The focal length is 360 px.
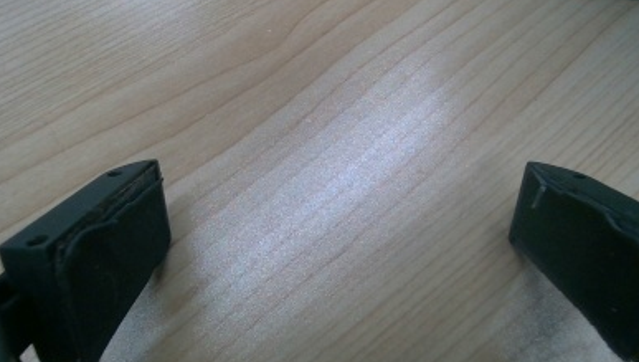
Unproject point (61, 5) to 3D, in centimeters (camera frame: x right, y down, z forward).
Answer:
(-9.4, -6.4, 12.9)

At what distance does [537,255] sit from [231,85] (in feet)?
0.323

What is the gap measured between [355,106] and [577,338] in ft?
0.283

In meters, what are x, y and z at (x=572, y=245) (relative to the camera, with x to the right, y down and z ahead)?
(0.050, 0.013, 0.071)

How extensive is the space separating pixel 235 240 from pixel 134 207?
0.100 ft

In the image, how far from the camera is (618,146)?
11.1cm

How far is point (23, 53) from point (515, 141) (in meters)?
0.164

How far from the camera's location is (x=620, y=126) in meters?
0.114

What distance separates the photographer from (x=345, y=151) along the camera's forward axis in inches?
4.27

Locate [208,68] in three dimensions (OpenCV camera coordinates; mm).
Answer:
(-37, -38, 119)

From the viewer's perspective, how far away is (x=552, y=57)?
12.5 centimetres

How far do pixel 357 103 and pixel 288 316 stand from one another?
0.220 feet

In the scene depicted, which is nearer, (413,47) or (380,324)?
(380,324)

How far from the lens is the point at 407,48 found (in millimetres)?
125

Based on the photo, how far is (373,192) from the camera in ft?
0.339

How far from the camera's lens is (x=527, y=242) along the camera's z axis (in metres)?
0.084

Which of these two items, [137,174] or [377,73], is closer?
[137,174]

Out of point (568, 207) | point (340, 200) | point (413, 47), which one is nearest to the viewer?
point (568, 207)

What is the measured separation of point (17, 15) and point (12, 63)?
2.2 centimetres

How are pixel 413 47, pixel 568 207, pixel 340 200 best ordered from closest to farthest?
1. pixel 568 207
2. pixel 340 200
3. pixel 413 47

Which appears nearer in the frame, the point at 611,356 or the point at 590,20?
the point at 611,356

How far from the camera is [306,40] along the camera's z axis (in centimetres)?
12.5

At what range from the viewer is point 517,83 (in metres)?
0.120
